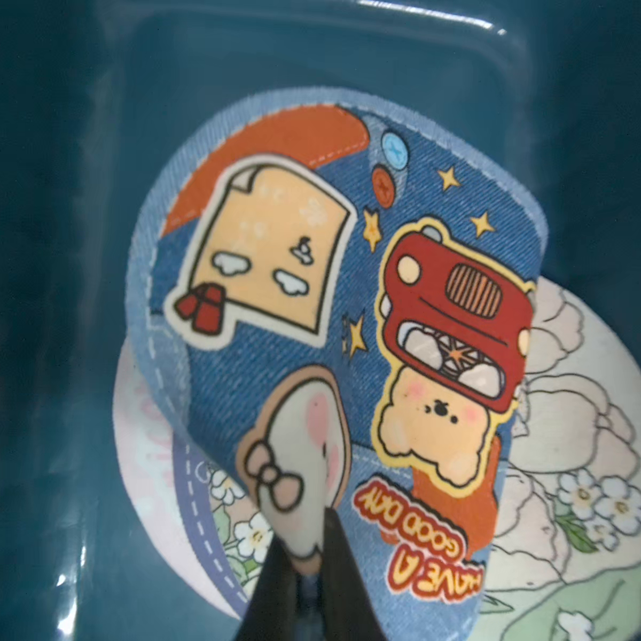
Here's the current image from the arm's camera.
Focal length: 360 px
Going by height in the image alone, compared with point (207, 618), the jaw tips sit higher.
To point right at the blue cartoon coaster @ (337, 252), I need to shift 9mm right and 58mm up.
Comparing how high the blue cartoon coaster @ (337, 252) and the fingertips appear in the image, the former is higher.
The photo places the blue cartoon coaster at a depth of 101mm.
